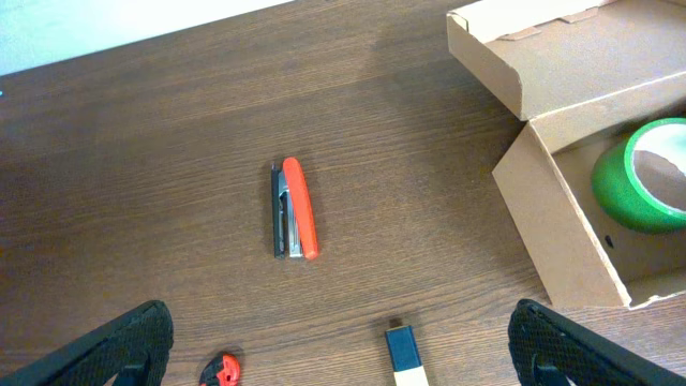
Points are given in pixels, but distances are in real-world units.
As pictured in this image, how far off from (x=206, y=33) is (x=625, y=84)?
46.0 cm

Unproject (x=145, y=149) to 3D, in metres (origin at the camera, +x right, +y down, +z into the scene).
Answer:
(-0.238, -0.053, 0.415)

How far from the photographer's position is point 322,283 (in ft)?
1.11

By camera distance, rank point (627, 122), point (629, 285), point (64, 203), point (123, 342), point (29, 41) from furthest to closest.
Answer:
point (29, 41) → point (64, 203) → point (627, 122) → point (629, 285) → point (123, 342)

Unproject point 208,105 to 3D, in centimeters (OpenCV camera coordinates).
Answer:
(-16.5, -10.8, 42.2)

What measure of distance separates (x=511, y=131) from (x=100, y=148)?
1.571 feet

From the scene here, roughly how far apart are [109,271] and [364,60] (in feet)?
1.21

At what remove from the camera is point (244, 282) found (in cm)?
34.8

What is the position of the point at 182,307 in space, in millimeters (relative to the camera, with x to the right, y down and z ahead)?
(-163, 114, 349)

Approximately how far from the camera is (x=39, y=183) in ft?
1.38

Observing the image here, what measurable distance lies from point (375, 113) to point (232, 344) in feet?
0.92

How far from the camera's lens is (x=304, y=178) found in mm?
375

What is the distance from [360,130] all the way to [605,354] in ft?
1.11

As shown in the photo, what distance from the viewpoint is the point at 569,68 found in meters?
0.29

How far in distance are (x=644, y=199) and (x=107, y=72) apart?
0.61 meters

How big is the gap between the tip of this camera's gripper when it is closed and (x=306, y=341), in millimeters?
253

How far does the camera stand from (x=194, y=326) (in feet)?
1.12

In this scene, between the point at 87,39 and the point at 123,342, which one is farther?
the point at 87,39

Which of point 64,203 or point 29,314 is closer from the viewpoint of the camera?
point 29,314

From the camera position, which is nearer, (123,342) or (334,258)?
(123,342)

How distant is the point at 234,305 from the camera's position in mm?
343

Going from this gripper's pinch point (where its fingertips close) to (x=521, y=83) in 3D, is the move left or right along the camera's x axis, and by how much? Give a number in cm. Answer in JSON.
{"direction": "right", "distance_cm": 12.5}

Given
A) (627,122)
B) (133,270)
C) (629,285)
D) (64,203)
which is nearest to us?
(629,285)

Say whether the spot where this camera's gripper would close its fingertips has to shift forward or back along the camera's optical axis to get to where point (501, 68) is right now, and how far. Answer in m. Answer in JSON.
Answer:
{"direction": "forward", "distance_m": 0.164}

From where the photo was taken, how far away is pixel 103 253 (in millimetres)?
379

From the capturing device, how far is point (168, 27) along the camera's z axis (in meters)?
0.46

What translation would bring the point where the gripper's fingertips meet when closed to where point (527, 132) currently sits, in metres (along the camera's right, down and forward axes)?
(0.139, -0.080, 0.165)
